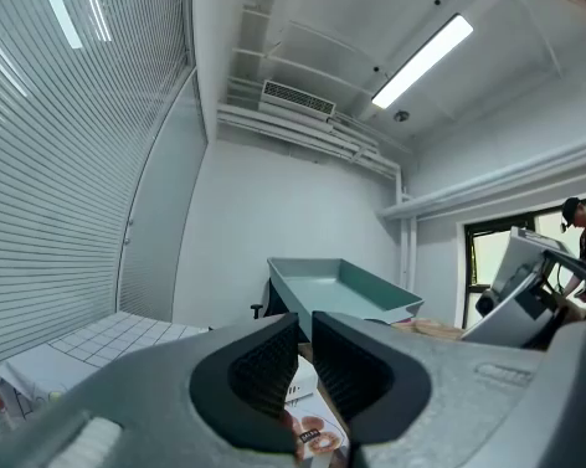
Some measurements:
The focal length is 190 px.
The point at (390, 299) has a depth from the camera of 25.2 centimetres.
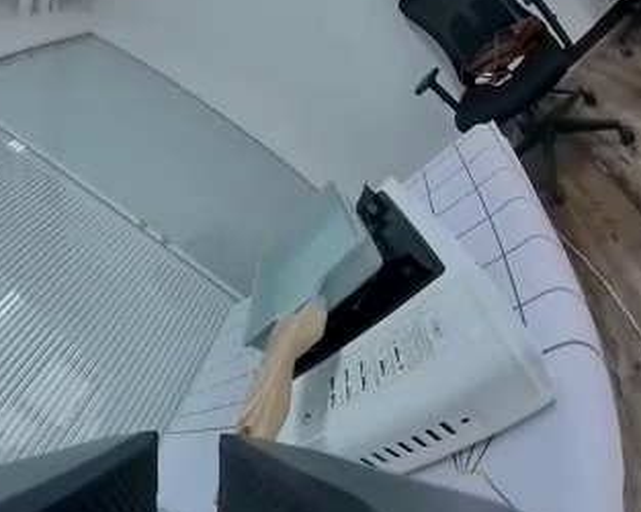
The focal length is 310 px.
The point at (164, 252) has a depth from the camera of 98.5 centimetres.
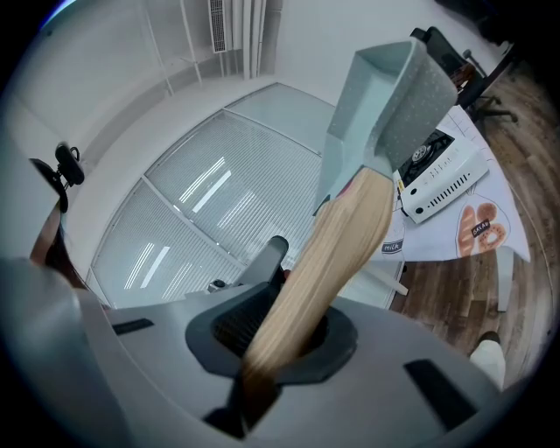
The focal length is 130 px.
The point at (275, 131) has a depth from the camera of 110.9 centimetres.
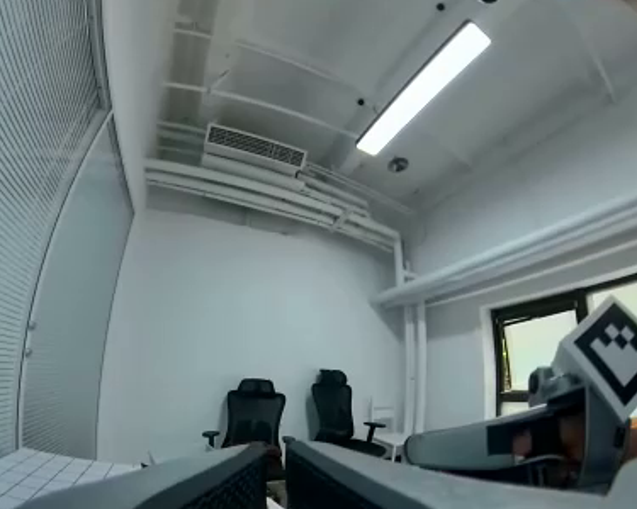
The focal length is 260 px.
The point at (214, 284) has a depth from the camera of 225.3 centimetres.
